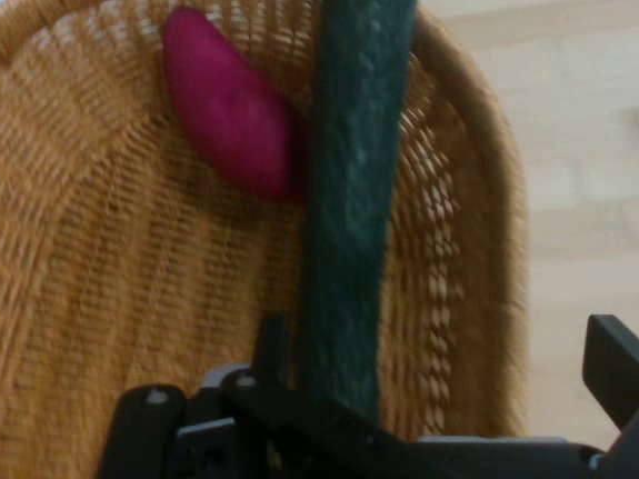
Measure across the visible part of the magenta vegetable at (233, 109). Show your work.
Physical size ≈ 4.7 cm
Opposite edges: (193, 147), (266, 80)
Size in the image = √((266 − 193)² + (147 − 80)²) = 99 px
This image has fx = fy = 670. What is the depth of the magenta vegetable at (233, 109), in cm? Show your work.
Depth = focal length × physical size / size in the image = 670 × 4.7 / 99 = 31.8 cm
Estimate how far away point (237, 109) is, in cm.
30.4
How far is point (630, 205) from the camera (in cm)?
34.0
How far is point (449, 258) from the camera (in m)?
0.297
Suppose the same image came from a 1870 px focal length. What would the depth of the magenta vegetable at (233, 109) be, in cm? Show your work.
Depth = focal length × physical size / size in the image = 1870 × 4.7 / 99 = 88.8 cm
